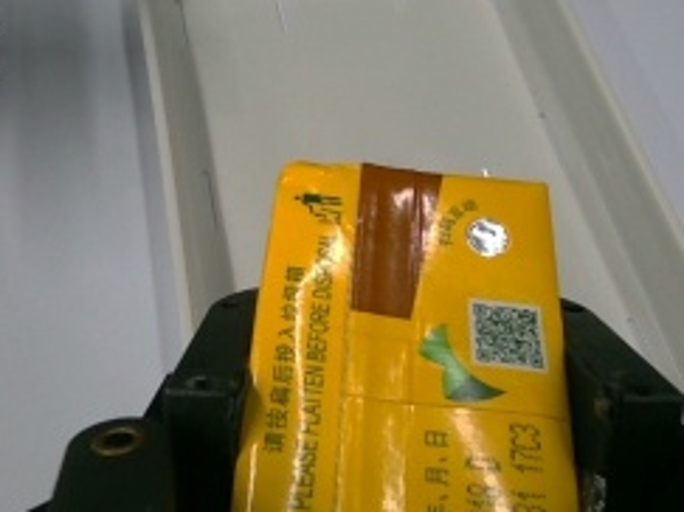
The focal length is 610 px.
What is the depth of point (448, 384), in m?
0.08
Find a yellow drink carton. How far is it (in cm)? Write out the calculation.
Pixel: (406, 507)
Edge pixels: (251, 395), (564, 395)
Size in pixels = 564 − 251 = 313 px
Actual size ≈ 4.1 cm
Depth = focal length × actual size ÷ size in pixels = 610 × 4.1 ÷ 313 = 8.0 cm
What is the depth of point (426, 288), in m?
0.09
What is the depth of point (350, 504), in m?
0.07
